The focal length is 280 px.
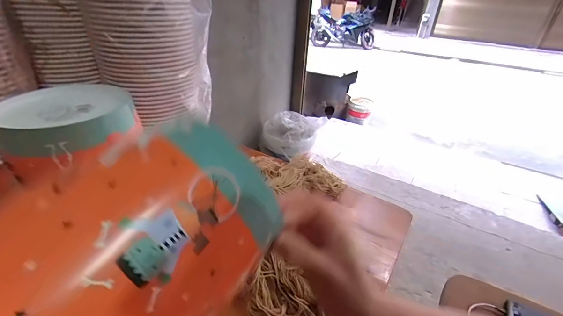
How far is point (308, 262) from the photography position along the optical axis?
217mm

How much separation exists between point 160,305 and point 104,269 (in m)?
0.033

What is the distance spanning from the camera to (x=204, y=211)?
0.518 feet

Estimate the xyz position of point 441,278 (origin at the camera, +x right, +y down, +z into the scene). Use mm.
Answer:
(720, 545, 1241)

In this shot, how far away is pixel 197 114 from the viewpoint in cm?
53.2

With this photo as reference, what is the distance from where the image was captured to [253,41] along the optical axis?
127.7 cm

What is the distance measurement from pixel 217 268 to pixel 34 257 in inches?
3.30

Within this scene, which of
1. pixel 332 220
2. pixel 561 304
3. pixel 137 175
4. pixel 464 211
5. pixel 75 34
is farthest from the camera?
pixel 464 211

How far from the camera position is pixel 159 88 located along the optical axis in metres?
0.483

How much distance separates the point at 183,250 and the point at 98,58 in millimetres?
460

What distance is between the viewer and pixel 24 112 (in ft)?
0.968

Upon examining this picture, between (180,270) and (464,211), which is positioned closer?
(180,270)

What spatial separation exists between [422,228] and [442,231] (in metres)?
0.097

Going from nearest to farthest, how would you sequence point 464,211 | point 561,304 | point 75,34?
point 75,34 < point 561,304 < point 464,211

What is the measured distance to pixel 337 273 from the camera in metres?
0.224

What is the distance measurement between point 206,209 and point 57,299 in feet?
0.240

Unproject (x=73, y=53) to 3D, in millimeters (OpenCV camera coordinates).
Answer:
(-363, -182, 481)

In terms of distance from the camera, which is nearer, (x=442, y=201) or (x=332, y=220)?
(x=332, y=220)

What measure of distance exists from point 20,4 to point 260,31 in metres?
1.002

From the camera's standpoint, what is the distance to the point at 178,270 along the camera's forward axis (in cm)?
14.4

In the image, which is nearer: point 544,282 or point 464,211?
point 544,282

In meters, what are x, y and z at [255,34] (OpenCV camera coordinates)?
(-0.121, -0.576, 1.282)

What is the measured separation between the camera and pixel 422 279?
118.3 centimetres
